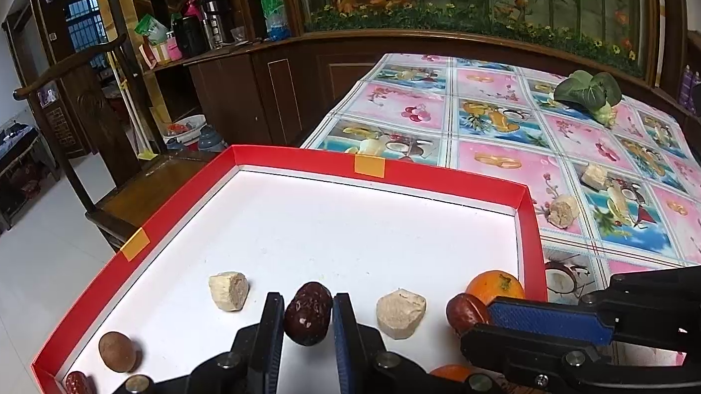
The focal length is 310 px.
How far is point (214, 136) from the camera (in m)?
1.563
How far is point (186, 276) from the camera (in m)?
0.202
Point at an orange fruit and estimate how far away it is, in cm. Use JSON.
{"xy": [486, 286], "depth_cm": 12.9}
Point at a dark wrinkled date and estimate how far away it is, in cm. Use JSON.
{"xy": [306, 317], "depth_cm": 11.2}
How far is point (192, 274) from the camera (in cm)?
20.3
